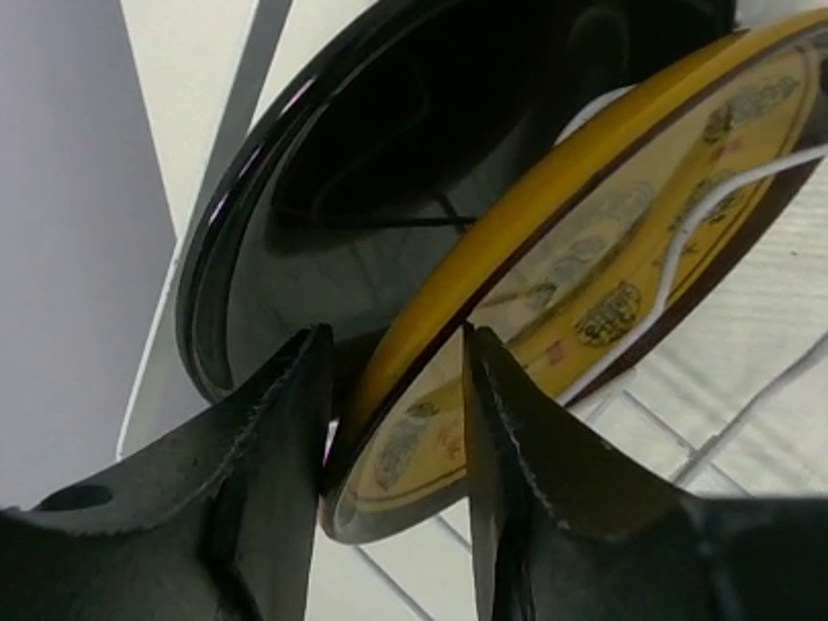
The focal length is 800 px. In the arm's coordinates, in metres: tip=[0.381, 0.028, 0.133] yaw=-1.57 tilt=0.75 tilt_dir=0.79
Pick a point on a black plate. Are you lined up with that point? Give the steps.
Black plate: at (542, 19)
Spot straight below the gripper: (392, 372)
Gap right in the picture ≈ 0.009 m
Gap up in the picture ≈ 0.062 m
Picture right, in the arm's axes = (cos(yaw), sin(yaw)) = (cos(-1.57), sin(-1.57)) = (0.001, -1.000)
Picture up, in the arm's axes = (-sin(yaw), cos(yaw)) = (1.000, 0.001)
Move = gap right · picture right + gap up · picture up = 0.009 · (0.001, -1.000) + 0.062 · (1.000, 0.001) = (0.062, -0.009) m
Goal = tip + move = (0.381, 0.028) + (0.062, -0.009) = (0.443, 0.019) m
Distance to move = √(0.062² + (-0.009)²) = 0.063 m
Lined up (within 0.02 m)? 0.063 ≥ 0.02, so no
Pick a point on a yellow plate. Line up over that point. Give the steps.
Yellow plate: at (557, 270)
Spot straight below the gripper: (392, 372)
Gap right in the picture ≈ 0.011 m
Gap up in the picture ≈ 0.007 m
Picture right, in the arm's axes = (cos(yaw), sin(yaw)) = (cos(-1.57), sin(-1.57)) = (0.001, -1.000)
Picture up, in the arm's axes = (-sin(yaw), cos(yaw)) = (1.000, 0.001)
Move = gap right · picture right + gap up · picture up = 0.011 · (0.001, -1.000) + 0.007 · (1.000, 0.001) = (0.007, -0.011) m
Goal = tip + move = (0.381, 0.028) + (0.007, -0.011) = (0.388, 0.017) m
Distance to move = √(0.007² + (-0.011)²) = 0.013 m
Already lined up (within 0.02 m)? 0.013 < 0.02, so yes
